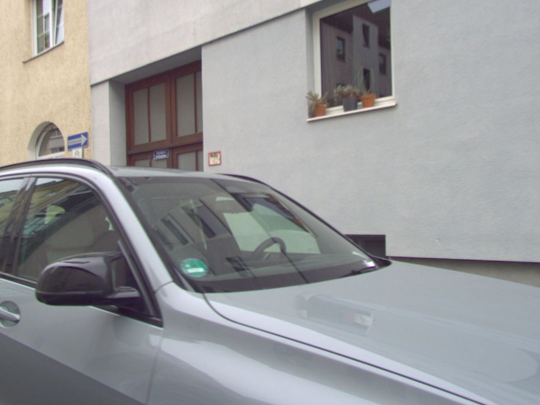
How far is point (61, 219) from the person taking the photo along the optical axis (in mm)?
2389

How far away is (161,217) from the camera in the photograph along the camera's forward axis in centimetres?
279

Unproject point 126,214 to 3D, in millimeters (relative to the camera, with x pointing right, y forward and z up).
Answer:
(-847, 2541, -68)

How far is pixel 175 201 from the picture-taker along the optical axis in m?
1.85

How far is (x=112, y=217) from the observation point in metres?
2.44

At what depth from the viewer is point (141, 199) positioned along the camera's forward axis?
1.74 metres

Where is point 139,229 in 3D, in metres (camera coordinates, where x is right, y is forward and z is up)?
(-0.82, 2.70, -0.16)

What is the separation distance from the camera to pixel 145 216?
2.67 m

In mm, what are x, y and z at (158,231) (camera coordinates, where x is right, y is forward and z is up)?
(-760, 2926, -183)

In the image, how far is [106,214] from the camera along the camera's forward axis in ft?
7.64

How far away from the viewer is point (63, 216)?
2416 millimetres

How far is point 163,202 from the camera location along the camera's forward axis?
5.83ft
